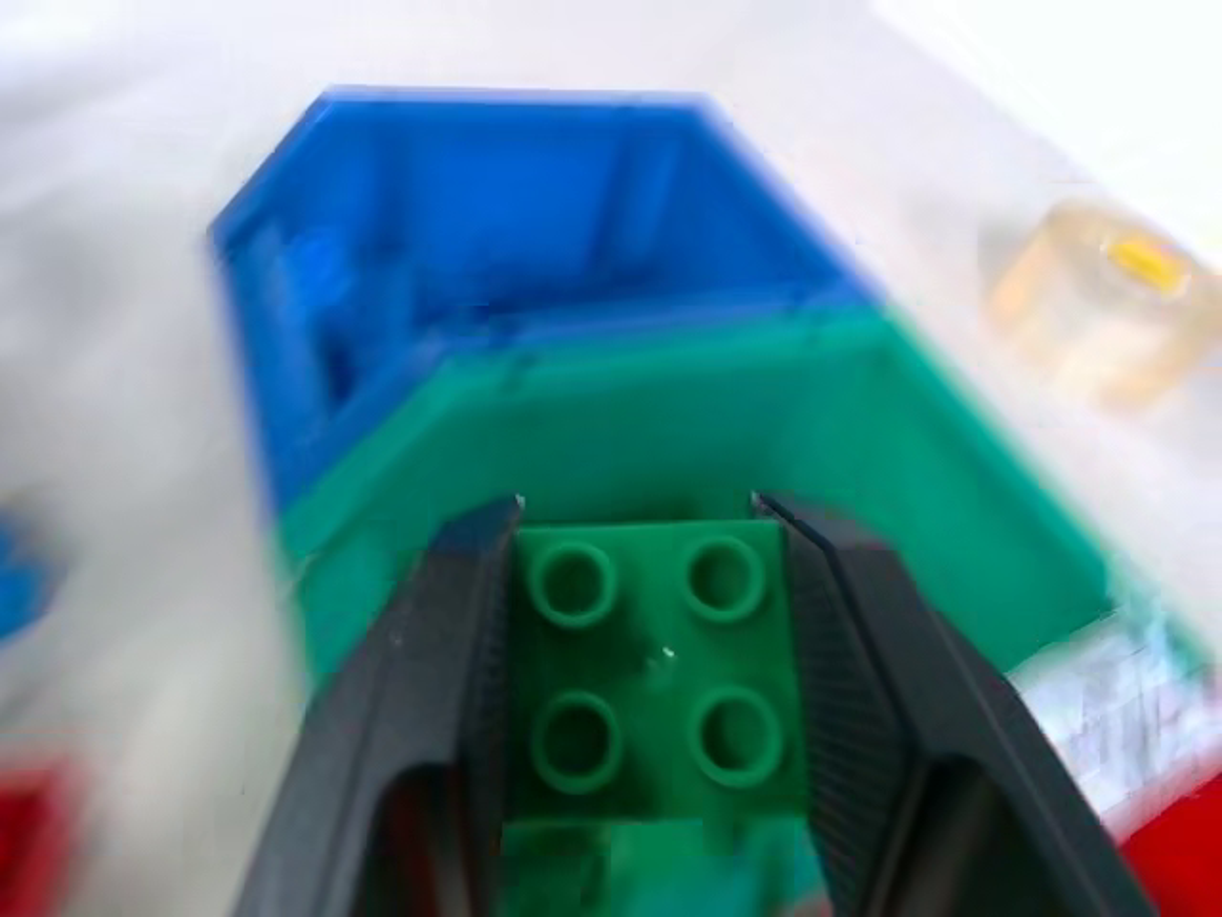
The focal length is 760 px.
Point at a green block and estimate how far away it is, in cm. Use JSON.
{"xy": [655, 711], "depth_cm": 8.2}
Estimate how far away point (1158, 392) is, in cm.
38.9
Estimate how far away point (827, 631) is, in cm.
7.1
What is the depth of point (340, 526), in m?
0.169
